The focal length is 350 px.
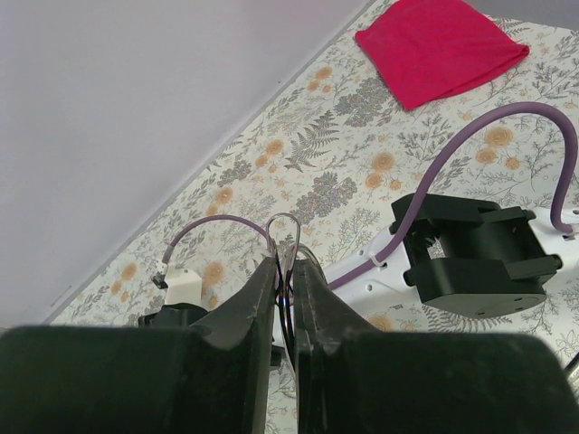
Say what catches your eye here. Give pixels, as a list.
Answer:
- keyring (288,237)

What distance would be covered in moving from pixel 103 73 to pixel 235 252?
0.389 metres

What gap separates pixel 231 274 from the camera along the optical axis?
2.082ft

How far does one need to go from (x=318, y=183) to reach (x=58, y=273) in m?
0.593

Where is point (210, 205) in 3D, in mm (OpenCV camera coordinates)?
(-170, -34, 737)

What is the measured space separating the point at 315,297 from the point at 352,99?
0.688m

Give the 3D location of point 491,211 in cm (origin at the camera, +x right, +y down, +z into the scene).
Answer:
(17.6, -1.0, 30.8)

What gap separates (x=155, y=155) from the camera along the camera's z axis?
0.745 m

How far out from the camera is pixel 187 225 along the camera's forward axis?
737mm

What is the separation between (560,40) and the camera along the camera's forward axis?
1.940ft

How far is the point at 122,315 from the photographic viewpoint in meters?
0.692

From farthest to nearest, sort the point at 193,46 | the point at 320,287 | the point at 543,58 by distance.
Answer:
1. the point at 193,46
2. the point at 543,58
3. the point at 320,287

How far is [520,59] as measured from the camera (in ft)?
1.950

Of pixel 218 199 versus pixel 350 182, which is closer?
pixel 350 182

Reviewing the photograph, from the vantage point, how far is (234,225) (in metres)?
0.685

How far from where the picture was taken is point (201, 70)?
2.327ft

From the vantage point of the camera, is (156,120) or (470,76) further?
(156,120)

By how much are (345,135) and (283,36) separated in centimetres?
29.2
